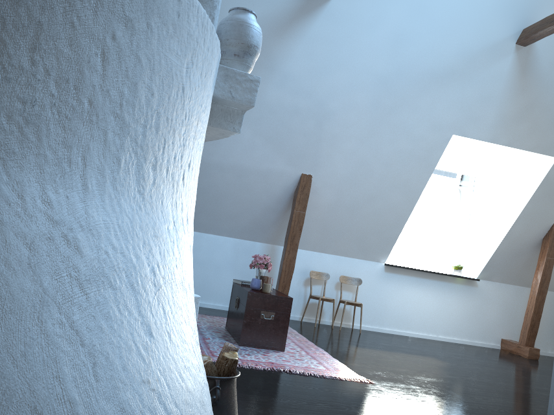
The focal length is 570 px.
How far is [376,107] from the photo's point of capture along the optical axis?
6544 mm

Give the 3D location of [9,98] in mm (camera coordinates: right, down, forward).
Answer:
(-521, -213, 1110)

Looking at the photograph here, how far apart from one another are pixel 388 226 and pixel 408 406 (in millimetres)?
3913

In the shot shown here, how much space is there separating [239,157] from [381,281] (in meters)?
2.80

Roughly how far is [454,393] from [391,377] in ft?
1.69

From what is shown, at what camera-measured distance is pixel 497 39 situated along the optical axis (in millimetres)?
6125

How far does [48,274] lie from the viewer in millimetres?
1079

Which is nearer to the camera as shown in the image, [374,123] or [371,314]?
[374,123]

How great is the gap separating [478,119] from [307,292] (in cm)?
312

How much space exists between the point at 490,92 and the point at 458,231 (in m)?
18.8

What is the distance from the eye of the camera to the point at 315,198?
7299 mm

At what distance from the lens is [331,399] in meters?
3.78

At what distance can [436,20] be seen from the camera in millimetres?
5952

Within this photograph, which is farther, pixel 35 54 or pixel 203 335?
pixel 203 335

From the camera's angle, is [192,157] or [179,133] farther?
[192,157]

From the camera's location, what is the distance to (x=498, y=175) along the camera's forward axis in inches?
327

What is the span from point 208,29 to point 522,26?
17.3 feet

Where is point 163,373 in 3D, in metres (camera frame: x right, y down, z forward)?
(-0.24, 0.36, 1.24)

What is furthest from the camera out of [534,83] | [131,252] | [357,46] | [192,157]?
[534,83]

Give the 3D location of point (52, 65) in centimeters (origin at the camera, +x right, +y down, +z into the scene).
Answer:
(-47, -29, 118)

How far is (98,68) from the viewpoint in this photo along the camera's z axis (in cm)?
129

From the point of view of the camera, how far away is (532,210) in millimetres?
7650

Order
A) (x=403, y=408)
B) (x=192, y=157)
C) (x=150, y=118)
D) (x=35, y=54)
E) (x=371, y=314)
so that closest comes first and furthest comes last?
(x=35, y=54) → (x=150, y=118) → (x=192, y=157) → (x=403, y=408) → (x=371, y=314)
